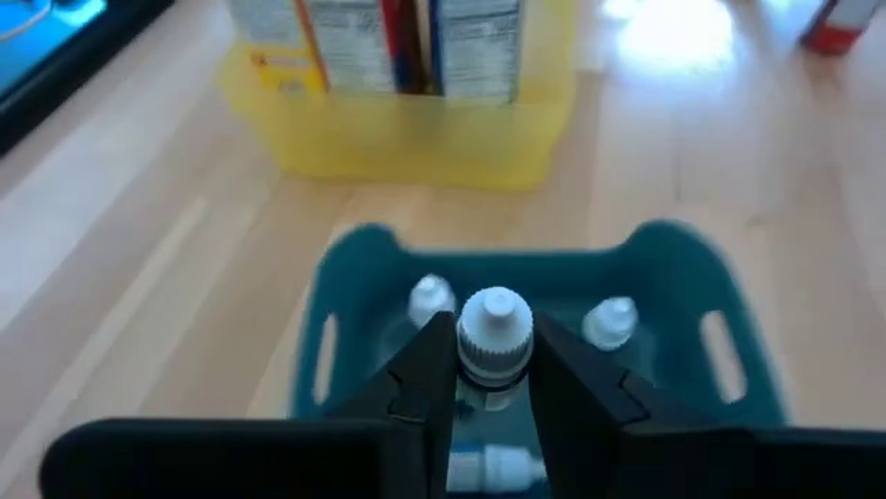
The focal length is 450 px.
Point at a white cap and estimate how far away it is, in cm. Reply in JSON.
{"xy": [611, 320], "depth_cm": 17.0}
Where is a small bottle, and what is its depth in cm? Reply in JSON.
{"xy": [496, 313], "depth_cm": 8.3}
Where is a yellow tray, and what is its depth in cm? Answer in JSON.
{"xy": [422, 139], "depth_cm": 24.5}
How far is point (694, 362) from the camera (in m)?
0.177
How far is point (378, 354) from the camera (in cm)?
20.2
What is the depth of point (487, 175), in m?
0.258
